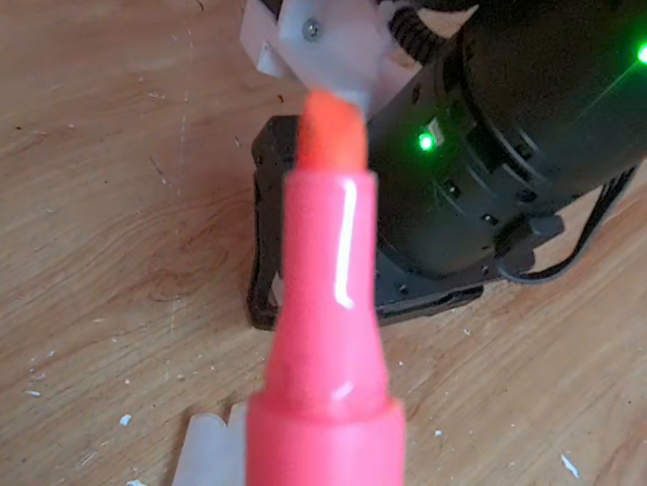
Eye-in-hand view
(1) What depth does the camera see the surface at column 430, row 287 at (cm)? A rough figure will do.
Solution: About 22 centimeters from the camera.
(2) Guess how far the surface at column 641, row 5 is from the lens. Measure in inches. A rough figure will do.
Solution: 6 inches.
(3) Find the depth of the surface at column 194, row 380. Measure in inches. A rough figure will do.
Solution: 11 inches from the camera.
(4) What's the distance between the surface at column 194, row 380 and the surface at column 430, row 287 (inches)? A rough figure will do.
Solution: 5 inches or so.
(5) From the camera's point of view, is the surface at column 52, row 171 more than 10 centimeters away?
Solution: Yes
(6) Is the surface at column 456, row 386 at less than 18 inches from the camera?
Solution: Yes
